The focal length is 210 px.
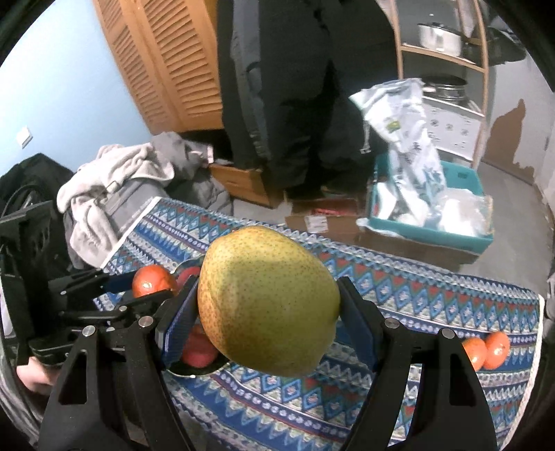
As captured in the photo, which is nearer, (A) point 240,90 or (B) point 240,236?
(B) point 240,236

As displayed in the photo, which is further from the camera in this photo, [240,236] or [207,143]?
[207,143]

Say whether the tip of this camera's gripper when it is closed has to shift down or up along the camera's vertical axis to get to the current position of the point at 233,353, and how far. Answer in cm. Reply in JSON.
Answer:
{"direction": "down", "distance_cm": 2.3}

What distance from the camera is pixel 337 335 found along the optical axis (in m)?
0.292

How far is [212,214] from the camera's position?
1.744ft

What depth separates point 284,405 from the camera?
0.229 meters

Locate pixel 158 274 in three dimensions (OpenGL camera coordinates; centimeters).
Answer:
(-10.1, -4.6, -17.4)

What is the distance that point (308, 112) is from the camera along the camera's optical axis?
0.462 m

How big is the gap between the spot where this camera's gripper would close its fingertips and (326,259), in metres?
0.257

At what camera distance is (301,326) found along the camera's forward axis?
0.081 m

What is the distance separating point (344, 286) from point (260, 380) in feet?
0.856

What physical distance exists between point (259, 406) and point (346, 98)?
0.633 meters

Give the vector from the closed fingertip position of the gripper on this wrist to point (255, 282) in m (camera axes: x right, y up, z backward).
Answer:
(-0.006, 0.014, 0.046)

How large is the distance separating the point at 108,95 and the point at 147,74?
34.8cm

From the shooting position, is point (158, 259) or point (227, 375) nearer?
point (227, 375)

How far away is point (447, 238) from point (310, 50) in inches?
20.50

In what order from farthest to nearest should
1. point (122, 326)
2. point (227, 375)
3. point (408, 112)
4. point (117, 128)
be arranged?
point (117, 128), point (408, 112), point (227, 375), point (122, 326)

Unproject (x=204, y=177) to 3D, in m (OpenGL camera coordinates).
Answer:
(-0.315, 0.235, -1.014)

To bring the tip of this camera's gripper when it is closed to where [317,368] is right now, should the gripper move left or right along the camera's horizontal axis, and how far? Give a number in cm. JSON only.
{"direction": "right", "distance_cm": 7.3}

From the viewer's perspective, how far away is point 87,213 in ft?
1.606

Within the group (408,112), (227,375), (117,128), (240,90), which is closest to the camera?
(227,375)

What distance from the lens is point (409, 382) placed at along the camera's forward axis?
20.8 cm

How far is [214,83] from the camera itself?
0.607 metres

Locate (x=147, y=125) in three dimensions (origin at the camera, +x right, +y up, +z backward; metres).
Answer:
(-0.717, 0.592, -1.029)

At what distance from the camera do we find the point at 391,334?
6.2 cm

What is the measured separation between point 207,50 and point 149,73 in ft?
1.304

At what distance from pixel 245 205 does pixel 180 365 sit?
88.5cm
